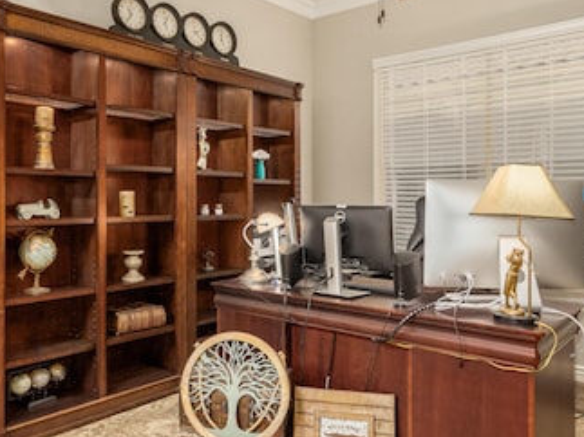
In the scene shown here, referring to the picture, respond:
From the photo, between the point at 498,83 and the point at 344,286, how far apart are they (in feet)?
7.40

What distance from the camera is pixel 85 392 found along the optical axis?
3.05 m

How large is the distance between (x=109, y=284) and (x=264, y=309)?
3.63ft

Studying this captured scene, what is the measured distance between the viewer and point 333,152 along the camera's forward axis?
197 inches

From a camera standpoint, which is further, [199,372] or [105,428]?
[105,428]

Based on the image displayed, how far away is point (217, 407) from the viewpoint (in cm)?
247

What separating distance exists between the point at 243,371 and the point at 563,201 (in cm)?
141

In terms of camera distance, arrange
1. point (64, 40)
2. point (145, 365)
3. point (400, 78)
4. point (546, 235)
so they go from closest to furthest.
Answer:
point (546, 235)
point (64, 40)
point (145, 365)
point (400, 78)

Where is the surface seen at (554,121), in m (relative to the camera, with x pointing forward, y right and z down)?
(3.89, 1.76, -0.66)

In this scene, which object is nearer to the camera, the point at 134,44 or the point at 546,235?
the point at 546,235

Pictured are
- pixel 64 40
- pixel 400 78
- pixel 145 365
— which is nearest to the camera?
pixel 64 40

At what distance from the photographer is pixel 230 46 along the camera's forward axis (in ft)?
13.8

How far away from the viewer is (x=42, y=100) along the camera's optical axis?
283cm

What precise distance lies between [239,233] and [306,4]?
2289 mm

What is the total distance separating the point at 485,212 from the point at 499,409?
2.28 ft

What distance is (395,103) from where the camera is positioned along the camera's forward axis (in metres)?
4.63

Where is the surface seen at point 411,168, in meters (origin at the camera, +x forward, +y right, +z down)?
(4.57, 0.95, -0.41)

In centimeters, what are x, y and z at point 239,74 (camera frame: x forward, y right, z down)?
(384, -38, -101)

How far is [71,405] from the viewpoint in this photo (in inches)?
113

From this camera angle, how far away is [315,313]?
2477 millimetres

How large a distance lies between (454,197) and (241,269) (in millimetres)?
2050

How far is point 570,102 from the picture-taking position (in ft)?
12.5
